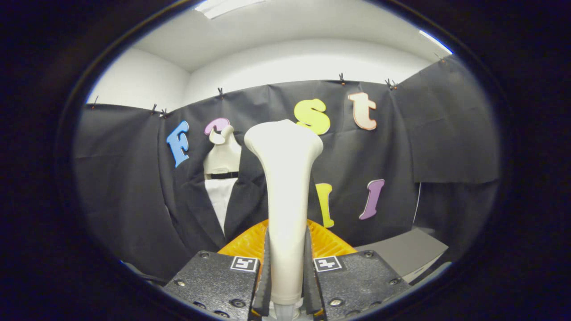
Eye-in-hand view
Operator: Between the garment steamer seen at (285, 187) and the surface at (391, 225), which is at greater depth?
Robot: the surface at (391, 225)
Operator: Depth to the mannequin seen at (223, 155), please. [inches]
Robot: approx. 13.1 in
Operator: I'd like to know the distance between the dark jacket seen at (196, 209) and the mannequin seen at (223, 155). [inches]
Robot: approx. 6.8 in
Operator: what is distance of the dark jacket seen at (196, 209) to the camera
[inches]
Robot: approx. 11.7 in
